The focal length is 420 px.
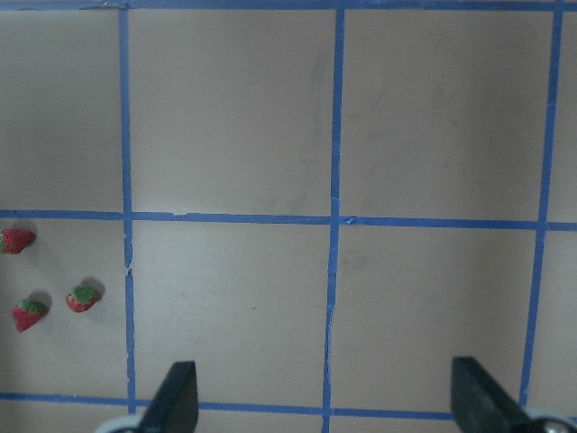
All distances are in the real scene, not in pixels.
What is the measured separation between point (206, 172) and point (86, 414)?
34.6 centimetres

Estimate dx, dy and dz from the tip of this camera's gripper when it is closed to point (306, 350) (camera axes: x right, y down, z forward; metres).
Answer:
(0.009, 0.103, 0.348)

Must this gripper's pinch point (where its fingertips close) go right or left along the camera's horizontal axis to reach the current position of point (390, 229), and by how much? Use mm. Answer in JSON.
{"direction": "right", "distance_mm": 105}

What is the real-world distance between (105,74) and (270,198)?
0.23m

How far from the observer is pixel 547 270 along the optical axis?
48.5 centimetres

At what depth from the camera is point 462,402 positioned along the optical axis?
13.5cm

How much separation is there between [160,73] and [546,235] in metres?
0.48

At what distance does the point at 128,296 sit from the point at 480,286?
16.51 inches

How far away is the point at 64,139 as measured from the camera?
487 mm

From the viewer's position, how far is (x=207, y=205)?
491mm

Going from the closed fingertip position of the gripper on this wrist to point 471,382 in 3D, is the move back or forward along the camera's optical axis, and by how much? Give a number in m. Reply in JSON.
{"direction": "back", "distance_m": 0.032}

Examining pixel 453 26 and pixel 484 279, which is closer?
pixel 453 26

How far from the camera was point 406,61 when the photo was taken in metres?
0.46

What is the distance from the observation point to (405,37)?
0.46 m

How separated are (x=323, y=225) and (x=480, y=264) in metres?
0.19

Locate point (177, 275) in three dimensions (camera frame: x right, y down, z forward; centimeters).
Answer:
(-13.5, 6.9, 50.2)

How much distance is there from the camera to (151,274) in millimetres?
503

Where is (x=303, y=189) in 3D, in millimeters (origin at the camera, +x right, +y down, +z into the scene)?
(16, -33, 484)

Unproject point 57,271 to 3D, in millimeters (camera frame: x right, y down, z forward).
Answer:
(-282, 65, 507)

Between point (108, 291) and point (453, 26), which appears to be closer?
point (453, 26)

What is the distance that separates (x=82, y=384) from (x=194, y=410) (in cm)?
46.8

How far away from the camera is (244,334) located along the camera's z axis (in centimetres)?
50.8

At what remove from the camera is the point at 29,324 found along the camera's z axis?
492 mm

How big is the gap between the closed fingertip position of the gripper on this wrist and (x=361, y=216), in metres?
0.34

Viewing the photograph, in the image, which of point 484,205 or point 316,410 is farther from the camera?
point 316,410
